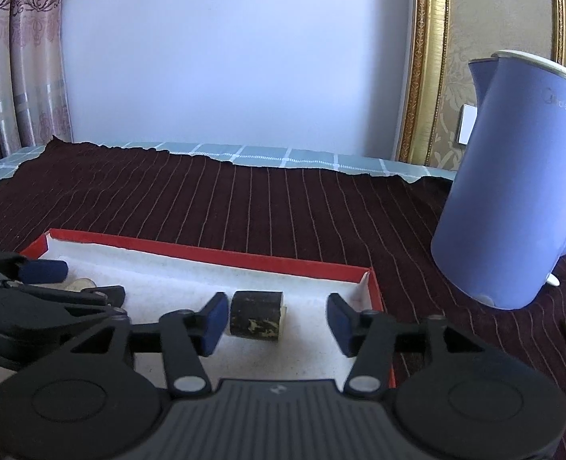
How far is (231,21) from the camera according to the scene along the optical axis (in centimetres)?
63.4

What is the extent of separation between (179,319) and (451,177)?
1.762 feet

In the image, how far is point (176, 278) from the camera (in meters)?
0.24

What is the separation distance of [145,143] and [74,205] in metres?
0.28

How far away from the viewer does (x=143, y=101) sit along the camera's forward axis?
0.82m

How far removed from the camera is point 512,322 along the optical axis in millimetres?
201

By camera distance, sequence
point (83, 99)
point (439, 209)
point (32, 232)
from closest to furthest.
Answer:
1. point (32, 232)
2. point (439, 209)
3. point (83, 99)

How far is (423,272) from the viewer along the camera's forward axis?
10.65 inches

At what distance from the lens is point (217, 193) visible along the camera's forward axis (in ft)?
1.26

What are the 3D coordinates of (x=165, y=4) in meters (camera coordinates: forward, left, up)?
(0.631, 0.340, 0.656)

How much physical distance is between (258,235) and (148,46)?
79.2 cm

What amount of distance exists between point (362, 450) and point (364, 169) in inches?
19.43

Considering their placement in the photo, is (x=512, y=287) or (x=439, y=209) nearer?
(x=512, y=287)

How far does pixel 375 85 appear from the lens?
643 mm

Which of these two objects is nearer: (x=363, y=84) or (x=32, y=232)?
(x=32, y=232)

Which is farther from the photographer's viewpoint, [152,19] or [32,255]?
[152,19]

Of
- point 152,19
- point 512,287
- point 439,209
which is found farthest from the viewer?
point 152,19

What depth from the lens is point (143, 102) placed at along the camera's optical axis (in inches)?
32.23

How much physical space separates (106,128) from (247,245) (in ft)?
3.09

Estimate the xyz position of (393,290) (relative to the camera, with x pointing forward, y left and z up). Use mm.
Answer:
(246, -98, -53)

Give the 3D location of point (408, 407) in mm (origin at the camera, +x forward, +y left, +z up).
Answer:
(47, -25, -35)

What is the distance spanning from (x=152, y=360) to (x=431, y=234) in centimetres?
31.8

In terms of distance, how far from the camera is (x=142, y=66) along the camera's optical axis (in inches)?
29.65
